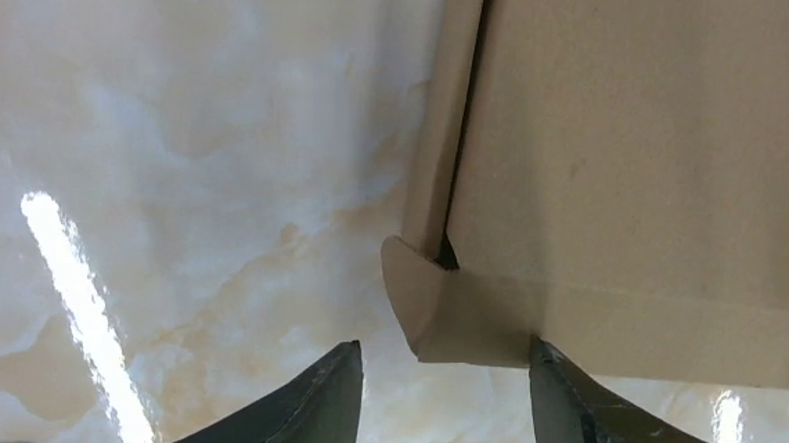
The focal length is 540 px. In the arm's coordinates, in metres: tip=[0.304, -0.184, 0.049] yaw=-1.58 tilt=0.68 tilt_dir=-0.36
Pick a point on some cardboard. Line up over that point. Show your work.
Cardboard: pixel (644, 173)
Spot straight below the gripper: (443, 355)
Error right in the picture ≈ 0.050 m
Error up in the picture ≈ 0.049 m
Picture right, in the arm's axes = (cos(yaw), sin(yaw)) = (cos(-1.58), sin(-1.58)) = (-0.009, -1.000)
Picture up, in the arm's axes = (-sin(yaw), cos(yaw)) = (1.000, -0.009)
Move = error right × picture right + error up × picture up = 0.050 × (-0.009, -1.000) + 0.049 × (1.000, -0.009) = (0.049, -0.050) m
Goal = tip + move = (0.304, -0.184) + (0.049, -0.050) = (0.353, -0.234) m
Length of the move = √(0.049² + (-0.050)²) = 0.070 m
Lined up before the move (within 0.02 m)? 0.070 ≥ 0.02, so no
